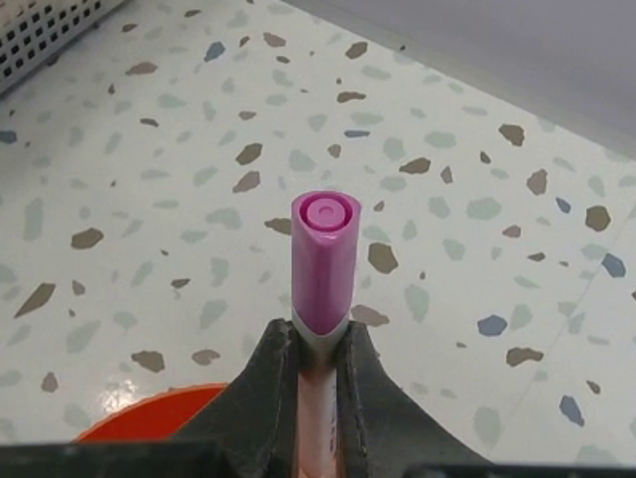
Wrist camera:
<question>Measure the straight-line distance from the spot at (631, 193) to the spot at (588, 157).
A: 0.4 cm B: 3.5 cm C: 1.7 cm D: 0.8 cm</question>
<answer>B</answer>
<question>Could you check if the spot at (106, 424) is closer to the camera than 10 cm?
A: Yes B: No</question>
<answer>B</answer>
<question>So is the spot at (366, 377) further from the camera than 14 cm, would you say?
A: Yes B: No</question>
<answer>B</answer>
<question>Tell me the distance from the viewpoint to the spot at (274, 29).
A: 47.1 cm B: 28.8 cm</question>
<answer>A</answer>
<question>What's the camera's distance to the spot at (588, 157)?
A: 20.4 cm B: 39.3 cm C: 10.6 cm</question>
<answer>B</answer>
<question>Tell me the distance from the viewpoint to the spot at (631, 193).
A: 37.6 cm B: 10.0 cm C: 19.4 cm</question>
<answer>A</answer>
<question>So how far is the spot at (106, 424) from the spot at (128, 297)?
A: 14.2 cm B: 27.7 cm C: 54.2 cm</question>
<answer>A</answer>
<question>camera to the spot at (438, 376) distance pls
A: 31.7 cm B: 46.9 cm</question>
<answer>A</answer>
